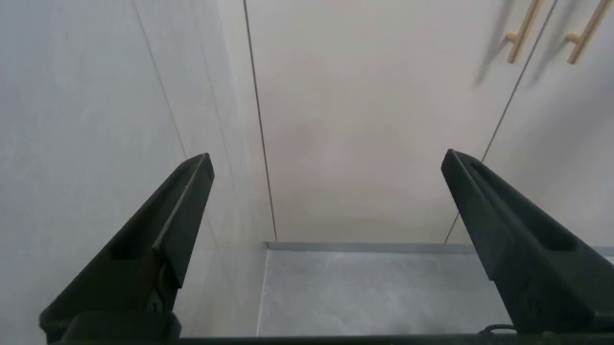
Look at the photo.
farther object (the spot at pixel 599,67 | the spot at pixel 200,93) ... spot at pixel 599,67
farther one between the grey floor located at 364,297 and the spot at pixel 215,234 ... grey floor located at 364,297
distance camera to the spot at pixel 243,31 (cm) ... 42.1
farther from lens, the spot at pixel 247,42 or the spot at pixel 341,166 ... spot at pixel 341,166
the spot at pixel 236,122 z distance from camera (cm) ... 49.4
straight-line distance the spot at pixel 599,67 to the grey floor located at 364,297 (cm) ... 58.9
